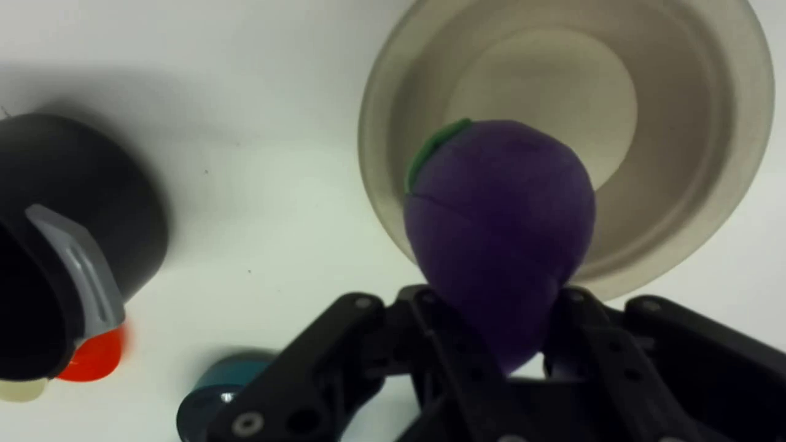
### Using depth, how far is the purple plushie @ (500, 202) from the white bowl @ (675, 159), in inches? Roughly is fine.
Around 4 in, point to point.

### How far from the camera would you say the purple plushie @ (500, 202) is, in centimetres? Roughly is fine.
About 13 cm from the camera.

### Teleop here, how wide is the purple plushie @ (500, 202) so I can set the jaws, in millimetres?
I'd estimate 59 mm.

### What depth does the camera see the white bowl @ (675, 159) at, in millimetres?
Depth: 188 mm.

